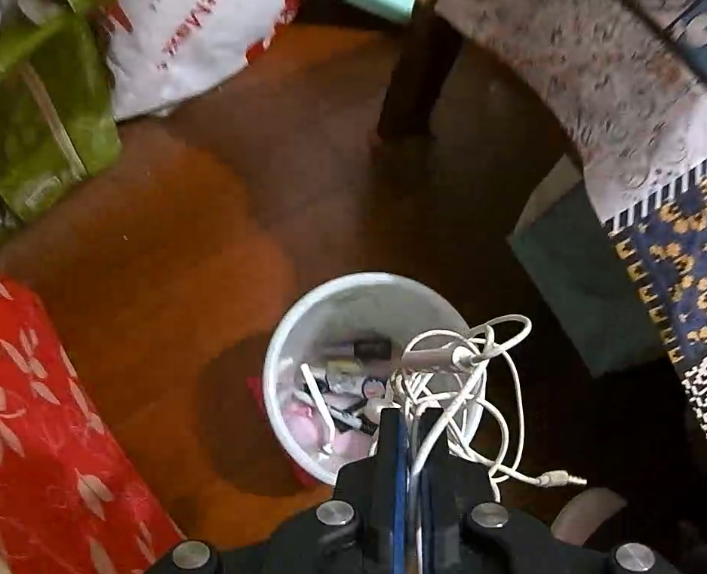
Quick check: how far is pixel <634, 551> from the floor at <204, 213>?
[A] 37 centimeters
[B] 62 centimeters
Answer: B
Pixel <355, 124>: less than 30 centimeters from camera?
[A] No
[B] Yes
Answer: A
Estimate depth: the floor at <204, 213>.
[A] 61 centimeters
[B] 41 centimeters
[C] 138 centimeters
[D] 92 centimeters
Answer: A
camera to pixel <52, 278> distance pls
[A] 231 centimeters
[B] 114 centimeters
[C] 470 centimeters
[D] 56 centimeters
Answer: D
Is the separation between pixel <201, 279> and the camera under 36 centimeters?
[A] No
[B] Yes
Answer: A
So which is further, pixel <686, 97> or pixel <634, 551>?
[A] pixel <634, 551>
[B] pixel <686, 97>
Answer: B
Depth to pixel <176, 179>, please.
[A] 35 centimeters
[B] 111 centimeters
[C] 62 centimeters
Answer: C
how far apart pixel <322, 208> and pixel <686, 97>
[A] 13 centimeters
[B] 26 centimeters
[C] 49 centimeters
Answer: C
